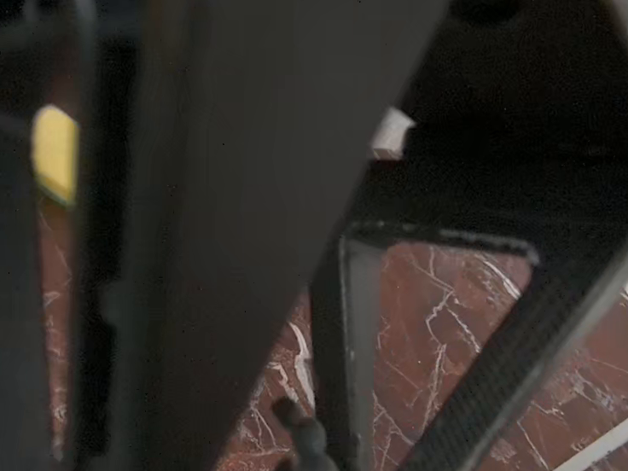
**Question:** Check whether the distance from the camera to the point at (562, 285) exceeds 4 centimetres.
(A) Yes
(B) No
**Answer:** (A) Yes

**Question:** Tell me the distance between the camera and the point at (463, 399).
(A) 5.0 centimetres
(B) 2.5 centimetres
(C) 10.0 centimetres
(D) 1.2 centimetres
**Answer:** (C) 10.0 centimetres

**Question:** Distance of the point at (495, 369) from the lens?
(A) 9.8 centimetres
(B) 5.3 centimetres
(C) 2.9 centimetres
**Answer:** (A) 9.8 centimetres

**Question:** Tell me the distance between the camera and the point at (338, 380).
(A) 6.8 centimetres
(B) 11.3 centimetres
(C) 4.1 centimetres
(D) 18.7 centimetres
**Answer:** (B) 11.3 centimetres

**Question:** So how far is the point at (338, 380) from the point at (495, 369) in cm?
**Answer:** 3.0 centimetres

